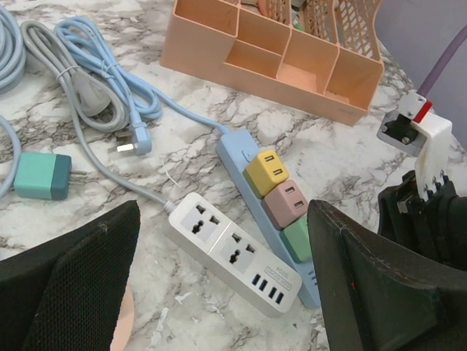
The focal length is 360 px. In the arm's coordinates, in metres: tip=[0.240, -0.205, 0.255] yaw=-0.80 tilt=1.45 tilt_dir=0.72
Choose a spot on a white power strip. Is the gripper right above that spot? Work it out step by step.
White power strip: at (207, 235)
Going straight down, the gripper lands at: (139, 309)
Gap right in the picture ≈ 0.055 m
Gap up in the picture ≈ 0.071 m
Picture right, in the arm's axes = (cos(yaw), sin(yaw)) = (cos(-0.80), sin(-0.80)) = (0.697, -0.717)
Picture up, in the arm's axes = (-sin(yaw), cos(yaw)) = (0.717, 0.697)
Move = gap right × picture right + gap up × picture up = 0.055 × (0.697, -0.717) + 0.071 × (0.717, 0.697) = (0.089, 0.010) m
Target = tip + move = (0.240, -0.205) + (0.089, 0.010) = (0.329, -0.195) m
Distance to move = √(0.089² + 0.010²) = 0.090 m
Lined up (within 0.02 m)? 0.090 ≥ 0.02, so no
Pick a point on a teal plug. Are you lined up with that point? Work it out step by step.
Teal plug: at (42, 175)
Going straight down, the gripper lands at: (139, 309)
Gap right in the picture ≈ -0.112 m
Gap up in the picture ≈ 0.109 m
Picture right, in the arm's axes = (cos(yaw), sin(yaw)) = (cos(-0.80), sin(-0.80)) = (0.697, -0.717)
Picture up, in the arm's axes = (-sin(yaw), cos(yaw)) = (0.717, 0.697)
Move = gap right × picture right + gap up × picture up = -0.112 × (0.697, -0.717) + 0.109 × (0.717, 0.697) = (0.000, 0.156) m
Target = tip + move = (0.240, -0.205) + (0.000, 0.156) = (0.240, -0.049) m
Distance to move = √(0.000² + 0.156²) = 0.156 m
Lined up (within 0.02 m)? 0.156 ≥ 0.02, so no
